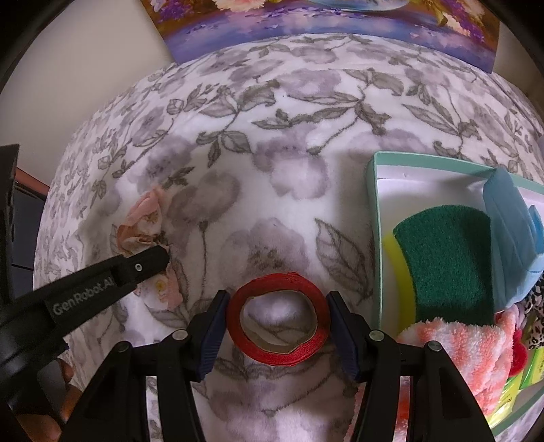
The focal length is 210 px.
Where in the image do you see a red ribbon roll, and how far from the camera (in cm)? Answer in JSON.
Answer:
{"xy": [277, 352], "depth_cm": 10.1}

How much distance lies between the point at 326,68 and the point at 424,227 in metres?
0.195

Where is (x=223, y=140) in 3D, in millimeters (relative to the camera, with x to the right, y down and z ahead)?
(-45, -87, 164)

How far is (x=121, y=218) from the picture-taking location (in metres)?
0.177

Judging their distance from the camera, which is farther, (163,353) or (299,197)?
(299,197)

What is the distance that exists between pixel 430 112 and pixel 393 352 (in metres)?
0.203

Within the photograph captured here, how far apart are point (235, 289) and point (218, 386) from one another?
7.6 centimetres

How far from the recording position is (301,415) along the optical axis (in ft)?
0.342

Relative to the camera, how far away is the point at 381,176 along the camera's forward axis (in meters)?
0.120

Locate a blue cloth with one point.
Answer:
(510, 218)

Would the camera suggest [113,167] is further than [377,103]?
Yes

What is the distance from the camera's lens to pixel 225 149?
16.1 centimetres

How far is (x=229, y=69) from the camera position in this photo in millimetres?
198

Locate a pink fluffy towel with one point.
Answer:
[459,347]

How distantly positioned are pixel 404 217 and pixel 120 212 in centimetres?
26.0

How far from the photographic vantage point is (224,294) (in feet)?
0.366

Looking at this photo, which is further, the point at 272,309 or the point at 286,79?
the point at 286,79

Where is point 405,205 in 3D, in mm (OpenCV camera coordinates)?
(85, -22, 117)

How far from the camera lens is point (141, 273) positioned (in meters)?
0.113

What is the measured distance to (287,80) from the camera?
0.498ft

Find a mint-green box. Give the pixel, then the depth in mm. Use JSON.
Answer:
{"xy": [374, 211], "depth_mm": 103}

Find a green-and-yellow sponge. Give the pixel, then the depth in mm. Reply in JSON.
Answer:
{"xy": [445, 258], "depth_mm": 80}
